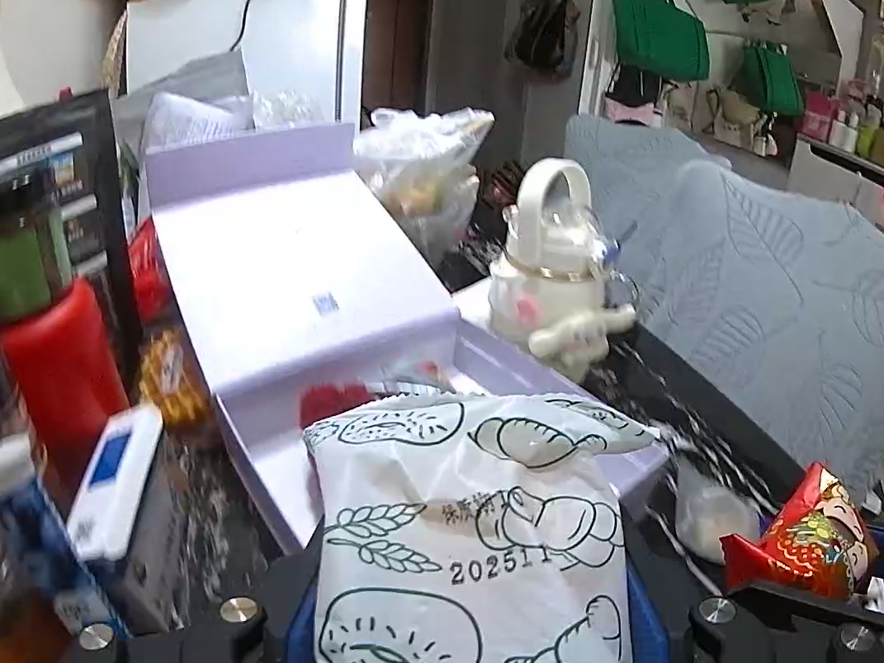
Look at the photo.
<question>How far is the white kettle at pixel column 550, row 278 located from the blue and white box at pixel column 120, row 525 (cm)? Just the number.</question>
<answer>33.0</answer>
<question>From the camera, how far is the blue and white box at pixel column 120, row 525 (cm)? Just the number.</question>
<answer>20.1</answer>
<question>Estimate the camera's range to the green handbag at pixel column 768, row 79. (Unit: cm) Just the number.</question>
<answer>178.0</answer>
